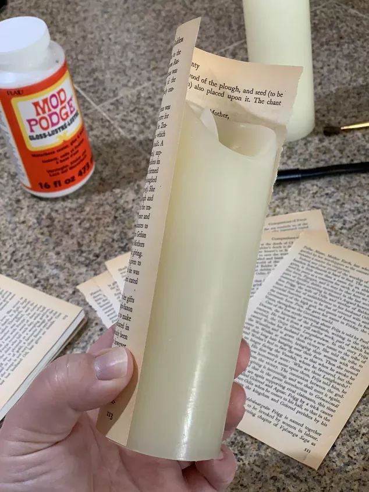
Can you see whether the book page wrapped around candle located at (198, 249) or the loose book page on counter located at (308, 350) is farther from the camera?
The loose book page on counter.

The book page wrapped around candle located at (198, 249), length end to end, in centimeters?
19.0 cm.

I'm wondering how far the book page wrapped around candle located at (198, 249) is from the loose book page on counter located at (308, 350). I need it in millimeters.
186 mm.

